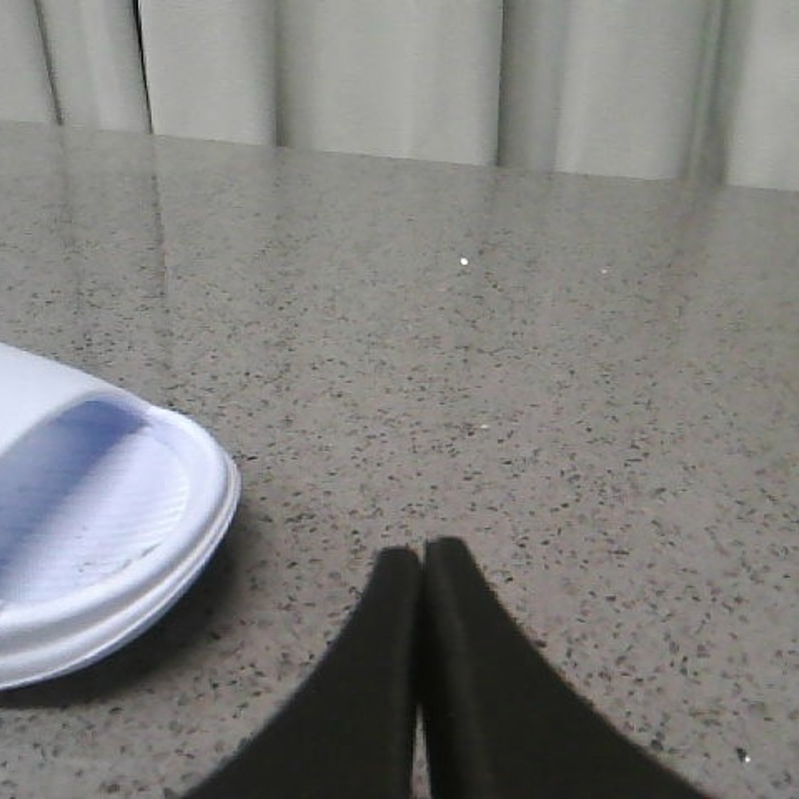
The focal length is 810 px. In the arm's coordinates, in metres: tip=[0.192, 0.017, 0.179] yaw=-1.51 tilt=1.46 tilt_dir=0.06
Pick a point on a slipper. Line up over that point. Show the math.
Slipper: at (57, 506)
Spot straight below the gripper: below the image
Gap right in the image ≈ -0.089 m
Gap up in the image ≈ 0.079 m
Image right, in the arm's axes = (cos(yaw), sin(yaw)) = (cos(-1.51), sin(-1.51)) = (0.061, -0.998)
Image up, in the arm's axes = (-sin(yaw), cos(yaw)) = (0.998, 0.061)
Move = gap right × image right + gap up × image up = -0.089 × (0.061, -0.998) + 0.079 × (0.998, 0.061) = (0.073, 0.094) m
New position = tip + move = (0.192, 0.017) + (0.073, 0.094) = (0.265, 0.111) m
Distance to move = √(0.073² + 0.094²) = 0.119 m
Lined up before moving (within 0.02 m)? 0.119 ≥ 0.02, so no
